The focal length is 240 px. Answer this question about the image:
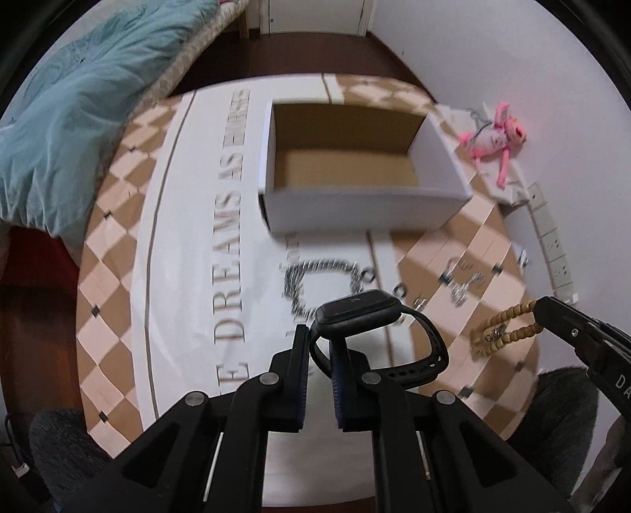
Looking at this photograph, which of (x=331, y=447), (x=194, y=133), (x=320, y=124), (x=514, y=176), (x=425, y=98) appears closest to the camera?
(x=331, y=447)

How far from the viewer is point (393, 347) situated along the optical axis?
7.87 inches

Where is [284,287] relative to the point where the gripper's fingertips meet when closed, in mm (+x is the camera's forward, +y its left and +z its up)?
(79, 28, 18)

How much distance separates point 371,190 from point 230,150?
7.42 inches

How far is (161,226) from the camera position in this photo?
217 mm

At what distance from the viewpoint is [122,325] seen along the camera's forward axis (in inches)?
7.09

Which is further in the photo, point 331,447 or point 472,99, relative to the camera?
point 472,99

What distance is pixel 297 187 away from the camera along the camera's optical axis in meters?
0.24

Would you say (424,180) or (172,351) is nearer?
(172,351)

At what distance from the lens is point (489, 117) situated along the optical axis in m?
0.59

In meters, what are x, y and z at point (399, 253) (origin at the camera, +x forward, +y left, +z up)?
(0.230, -0.082, 0.015)

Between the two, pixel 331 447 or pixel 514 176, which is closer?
pixel 331 447

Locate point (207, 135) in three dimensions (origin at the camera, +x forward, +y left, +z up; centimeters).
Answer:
(26.3, 14.5, 17.6)

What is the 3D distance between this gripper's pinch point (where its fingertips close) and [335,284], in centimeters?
8.7

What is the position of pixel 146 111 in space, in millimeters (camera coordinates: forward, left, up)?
(282, 304, 279)

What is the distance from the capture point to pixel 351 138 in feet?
0.83

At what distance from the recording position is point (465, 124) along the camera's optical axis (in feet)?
2.21

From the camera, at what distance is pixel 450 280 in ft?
0.74

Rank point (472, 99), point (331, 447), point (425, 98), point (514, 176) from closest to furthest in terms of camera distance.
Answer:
point (331, 447)
point (425, 98)
point (514, 176)
point (472, 99)

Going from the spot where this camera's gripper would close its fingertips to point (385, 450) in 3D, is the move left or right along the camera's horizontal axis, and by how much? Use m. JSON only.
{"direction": "right", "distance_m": 0.017}

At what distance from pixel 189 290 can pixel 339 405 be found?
0.601ft

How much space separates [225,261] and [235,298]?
0.04m

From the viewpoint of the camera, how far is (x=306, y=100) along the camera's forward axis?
20.0 centimetres

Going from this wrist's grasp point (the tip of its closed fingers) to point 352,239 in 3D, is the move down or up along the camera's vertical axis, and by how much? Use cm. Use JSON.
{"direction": "up", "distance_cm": 6.2}

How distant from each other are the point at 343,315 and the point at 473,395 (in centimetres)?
20.1

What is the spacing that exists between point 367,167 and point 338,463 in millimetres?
306

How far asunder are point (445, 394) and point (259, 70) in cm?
158.5
